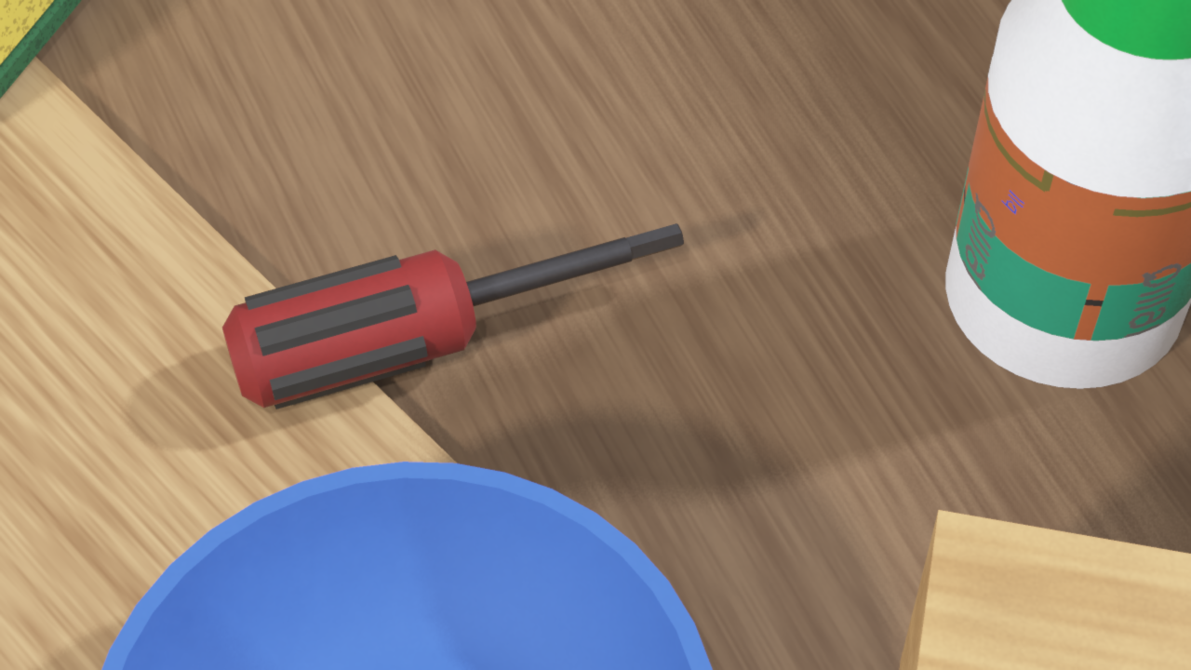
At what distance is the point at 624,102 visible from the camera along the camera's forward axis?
1.364 feet

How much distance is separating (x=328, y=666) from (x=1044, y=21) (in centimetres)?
15.1

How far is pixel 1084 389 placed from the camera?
14.84 inches

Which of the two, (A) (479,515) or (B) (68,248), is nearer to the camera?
(A) (479,515)

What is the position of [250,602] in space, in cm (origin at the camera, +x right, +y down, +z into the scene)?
(-5.4, 4.2, 33.4)

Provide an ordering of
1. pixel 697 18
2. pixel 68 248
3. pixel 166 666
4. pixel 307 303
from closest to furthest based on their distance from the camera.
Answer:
1. pixel 166 666
2. pixel 307 303
3. pixel 68 248
4. pixel 697 18

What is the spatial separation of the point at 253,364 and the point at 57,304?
0.050m

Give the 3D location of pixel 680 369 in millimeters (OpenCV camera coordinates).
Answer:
(15, 6, 380)

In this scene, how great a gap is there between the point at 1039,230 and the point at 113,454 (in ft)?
0.531

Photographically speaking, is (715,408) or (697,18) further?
(697,18)

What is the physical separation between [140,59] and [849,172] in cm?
14.2

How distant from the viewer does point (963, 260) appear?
1.226 ft

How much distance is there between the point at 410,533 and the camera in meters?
0.339

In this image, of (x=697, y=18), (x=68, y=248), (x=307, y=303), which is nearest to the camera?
(x=307, y=303)

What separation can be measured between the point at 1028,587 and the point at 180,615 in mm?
128

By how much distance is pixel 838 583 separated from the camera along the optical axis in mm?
355

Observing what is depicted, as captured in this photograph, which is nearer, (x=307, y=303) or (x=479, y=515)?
(x=479, y=515)

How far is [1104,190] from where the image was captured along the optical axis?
33.2cm

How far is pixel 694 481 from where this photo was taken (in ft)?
1.202

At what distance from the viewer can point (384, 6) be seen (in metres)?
0.431

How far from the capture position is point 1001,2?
430 mm

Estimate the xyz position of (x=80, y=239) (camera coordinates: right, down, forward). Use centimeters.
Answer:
(-9.6, -1.8, 39.4)

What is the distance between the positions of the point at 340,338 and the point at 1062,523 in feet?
0.416
